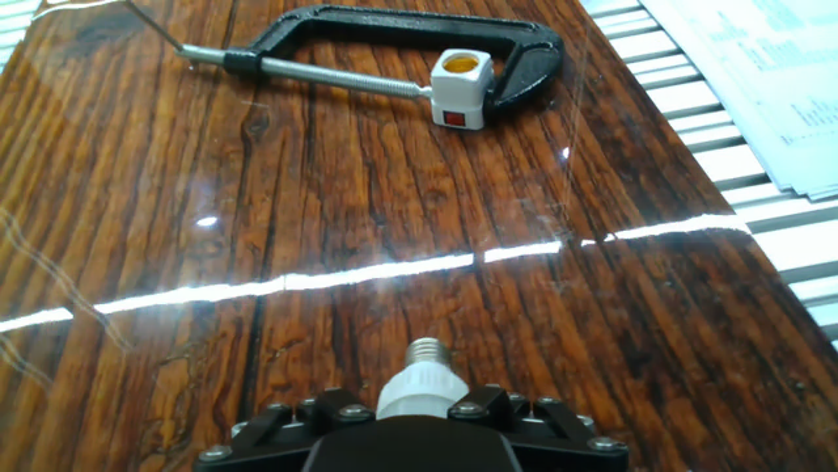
The white socket block at (458,87) lies at roughly 45.0 centimeters from the camera.
The span of the white socket block at (458,87) from edge to edge is 4.2 centimeters.
